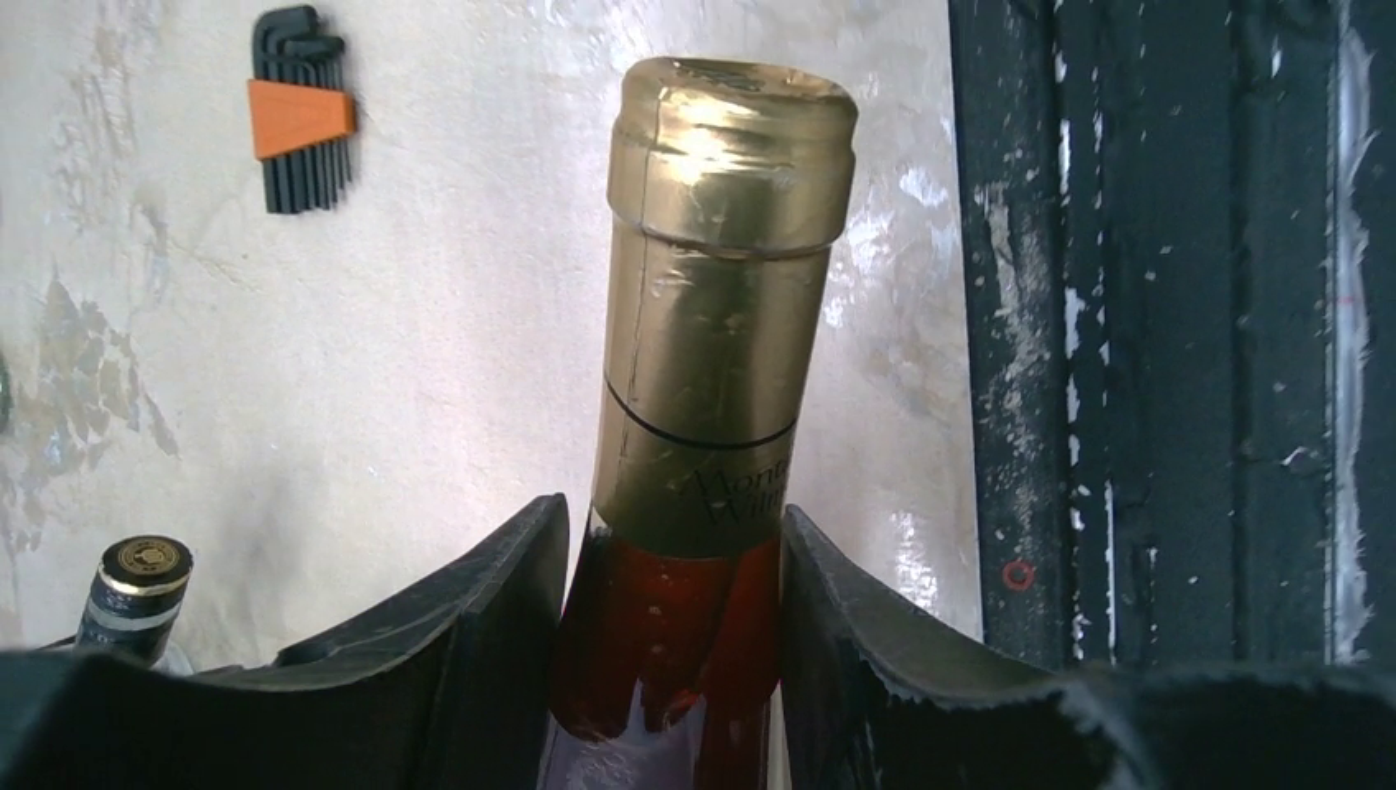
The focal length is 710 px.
[INFO] the gold foil cap real width: 1.1 in
[INFO] viewer distance to the wine bottle @ (730,185): 3.0 in
[INFO] the gold foil cap z-depth: 2.9 in
[INFO] real distance the wine bottle @ (730,185) to the gold foil cap @ (735,130): 0.2 in
